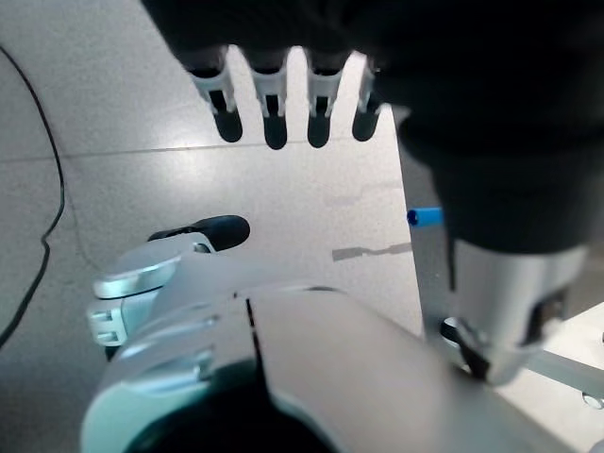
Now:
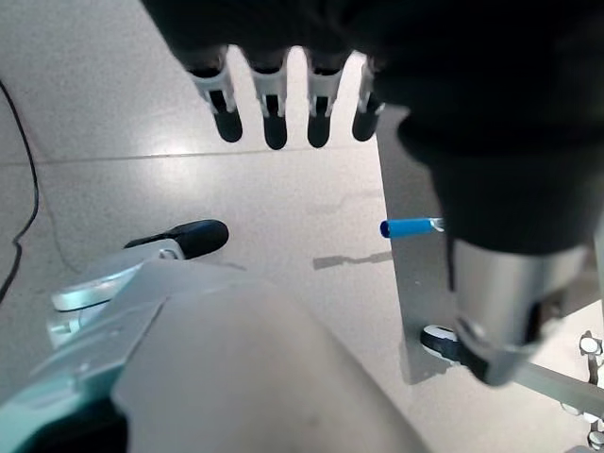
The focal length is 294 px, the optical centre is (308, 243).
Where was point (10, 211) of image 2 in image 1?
[39, 205]
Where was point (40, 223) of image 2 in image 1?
[67, 216]
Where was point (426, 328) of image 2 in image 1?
[446, 321]
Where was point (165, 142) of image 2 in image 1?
[185, 135]
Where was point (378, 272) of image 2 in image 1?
[398, 263]
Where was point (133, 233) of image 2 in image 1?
[156, 225]
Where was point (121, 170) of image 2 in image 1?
[143, 163]
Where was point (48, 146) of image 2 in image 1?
[73, 141]
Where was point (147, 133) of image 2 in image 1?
[168, 126]
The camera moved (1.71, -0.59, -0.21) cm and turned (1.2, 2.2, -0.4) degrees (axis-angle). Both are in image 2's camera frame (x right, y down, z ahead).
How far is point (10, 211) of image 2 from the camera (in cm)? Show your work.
Match in image 1: (39, 205)
Lens distortion: small
Corrected for the turn = (39, 205) rotated by (-1.2, -2.2, 0.4) degrees = (19, 208)
Disparity in x = 19 - 10 = 9 px, too small to triangulate
Depth by eye ≈ 50.1 cm
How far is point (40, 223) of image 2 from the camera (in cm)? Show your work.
Match in image 1: (67, 216)
Lens distortion: small
Corrected for the turn = (67, 216) rotated by (-1.2, -2.2, 0.4) degrees = (48, 220)
Disparity in x = 48 - 40 = 8 px, too small to triangulate
Depth by eye ≈ 51.7 cm
